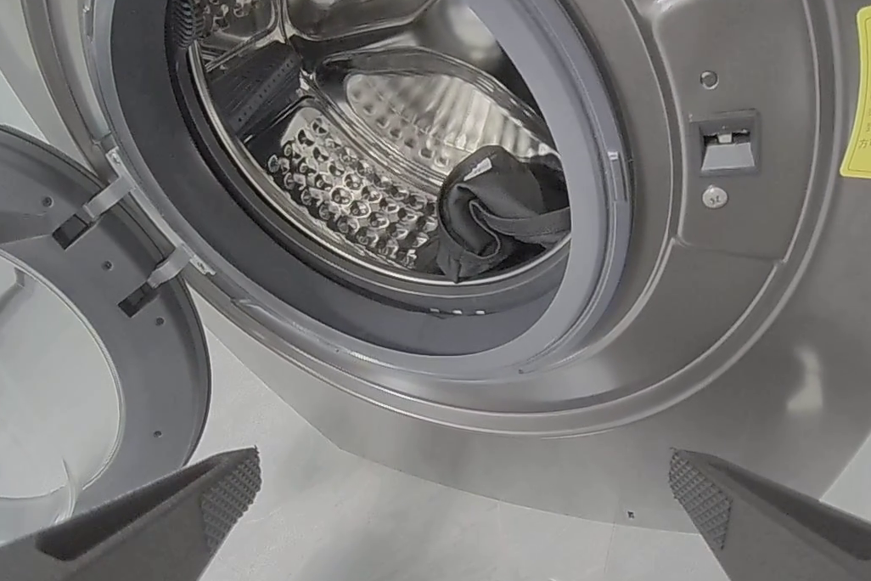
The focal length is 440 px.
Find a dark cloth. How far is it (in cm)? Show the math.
Position in the image: (502, 204)
Opposite edges: (474, 152), (507, 267)
Size in the image = √((507 - 474)² + (267 - 152)²) = 120 px
Physical size ≈ 8.8 cm
Depth = focal length × physical size / size in the image = 440 × 8.8 / 120 = 32.3 cm
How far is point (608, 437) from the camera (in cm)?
28.2
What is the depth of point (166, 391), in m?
0.348
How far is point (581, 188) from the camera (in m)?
0.160
